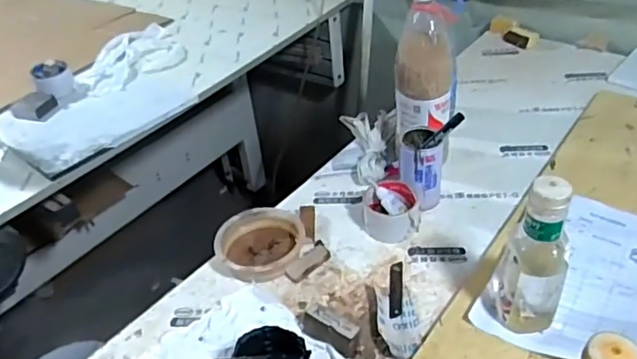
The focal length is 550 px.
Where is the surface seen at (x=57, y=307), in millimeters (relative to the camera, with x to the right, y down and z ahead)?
(-865, 425, 1806)

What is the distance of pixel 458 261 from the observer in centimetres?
77.2

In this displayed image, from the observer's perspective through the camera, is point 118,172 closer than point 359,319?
No

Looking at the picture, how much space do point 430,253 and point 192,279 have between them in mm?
346

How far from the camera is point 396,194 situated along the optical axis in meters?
0.831

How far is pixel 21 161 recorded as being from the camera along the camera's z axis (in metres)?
1.038

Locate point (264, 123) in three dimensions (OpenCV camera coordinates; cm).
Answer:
(-19.9, -20.5, 201.1)

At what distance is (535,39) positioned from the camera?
1.195m

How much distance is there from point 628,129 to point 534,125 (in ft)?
0.486

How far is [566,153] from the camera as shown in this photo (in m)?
0.905

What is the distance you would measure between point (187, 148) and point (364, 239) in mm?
1072

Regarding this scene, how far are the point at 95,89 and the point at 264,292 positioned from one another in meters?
0.716

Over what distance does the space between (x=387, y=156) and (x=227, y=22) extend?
751 mm

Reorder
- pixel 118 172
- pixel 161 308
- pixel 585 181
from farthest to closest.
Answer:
pixel 118 172, pixel 585 181, pixel 161 308

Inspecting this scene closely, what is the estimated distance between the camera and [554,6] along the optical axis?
1.216 m

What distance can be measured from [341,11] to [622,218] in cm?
101.9

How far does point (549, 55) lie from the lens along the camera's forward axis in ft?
3.801

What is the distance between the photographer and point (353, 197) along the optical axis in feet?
2.923

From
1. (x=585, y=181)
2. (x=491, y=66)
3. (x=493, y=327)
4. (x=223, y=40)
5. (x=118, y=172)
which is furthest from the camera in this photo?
(x=118, y=172)

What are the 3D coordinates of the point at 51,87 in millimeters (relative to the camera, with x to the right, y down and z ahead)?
(-589, -203, 1201)

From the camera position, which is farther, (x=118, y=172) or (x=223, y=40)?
(x=118, y=172)

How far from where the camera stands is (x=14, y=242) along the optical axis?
1.031 meters

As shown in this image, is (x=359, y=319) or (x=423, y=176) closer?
(x=359, y=319)
